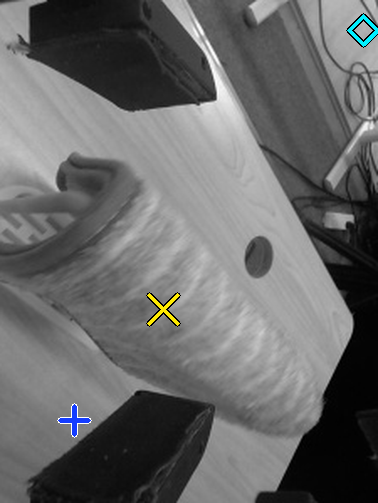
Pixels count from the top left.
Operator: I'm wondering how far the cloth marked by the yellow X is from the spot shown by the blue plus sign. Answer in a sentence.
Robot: It comes to 24.0 centimeters.
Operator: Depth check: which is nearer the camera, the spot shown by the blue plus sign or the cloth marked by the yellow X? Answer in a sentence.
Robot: The cloth marked by the yellow X is in front.
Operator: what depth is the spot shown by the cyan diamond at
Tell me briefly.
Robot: 168.1 centimeters, roughly.
